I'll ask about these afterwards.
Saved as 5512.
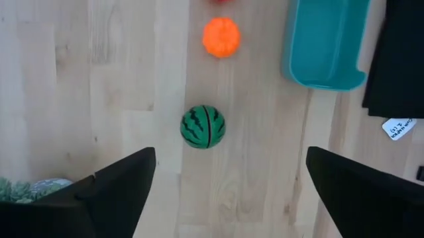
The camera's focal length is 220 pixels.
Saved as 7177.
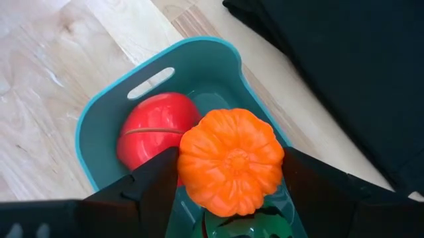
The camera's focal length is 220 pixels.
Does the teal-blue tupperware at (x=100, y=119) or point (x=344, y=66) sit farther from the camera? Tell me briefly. Looks like point (x=344, y=66).
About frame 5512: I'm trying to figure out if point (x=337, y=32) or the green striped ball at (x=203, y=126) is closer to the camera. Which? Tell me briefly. The green striped ball at (x=203, y=126) is in front.
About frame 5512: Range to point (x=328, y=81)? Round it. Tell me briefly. Close to 32 cm.
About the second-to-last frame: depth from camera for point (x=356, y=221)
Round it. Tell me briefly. Somewhere near 8 cm.
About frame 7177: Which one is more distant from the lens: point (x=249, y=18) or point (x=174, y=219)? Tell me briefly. Point (x=249, y=18), it's more distant.
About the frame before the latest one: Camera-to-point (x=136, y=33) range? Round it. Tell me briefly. Depth: 31 cm.
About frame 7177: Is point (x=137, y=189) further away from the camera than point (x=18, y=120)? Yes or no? no
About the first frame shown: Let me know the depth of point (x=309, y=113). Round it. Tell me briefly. It's 34 cm away.
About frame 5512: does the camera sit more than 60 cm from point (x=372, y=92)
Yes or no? no
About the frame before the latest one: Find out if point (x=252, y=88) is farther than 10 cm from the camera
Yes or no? yes
